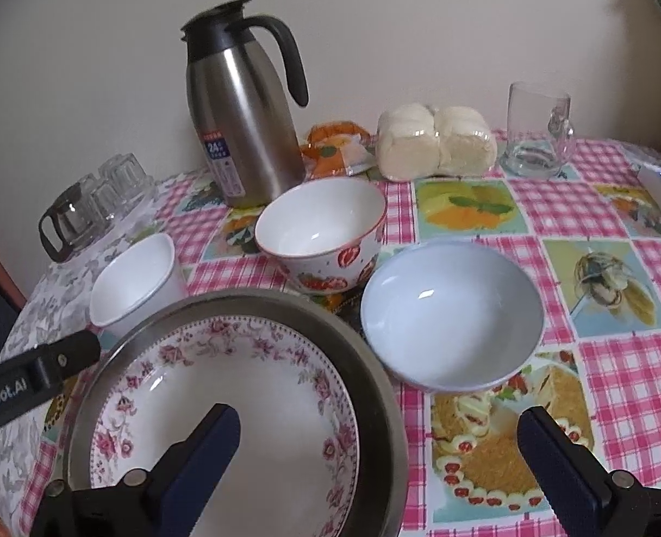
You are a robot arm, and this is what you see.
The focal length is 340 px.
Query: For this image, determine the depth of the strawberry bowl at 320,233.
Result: Roughly 33.0 cm.
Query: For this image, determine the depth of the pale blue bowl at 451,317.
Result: Roughly 22.6 cm.
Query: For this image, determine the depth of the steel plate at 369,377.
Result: Roughly 16.9 cm.
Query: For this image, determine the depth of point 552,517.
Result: Roughly 12.2 cm.
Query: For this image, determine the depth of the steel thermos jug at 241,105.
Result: Roughly 35.7 cm.
